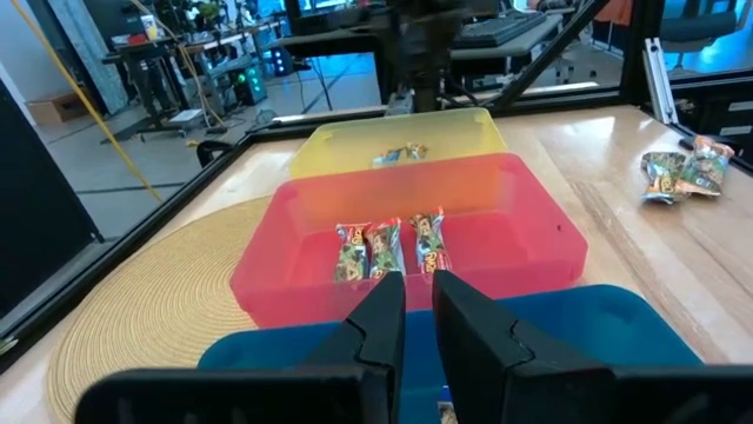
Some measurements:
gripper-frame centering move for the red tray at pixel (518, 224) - Right: 134 mm / down: 89 mm
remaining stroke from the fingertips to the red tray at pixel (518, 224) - 275 mm
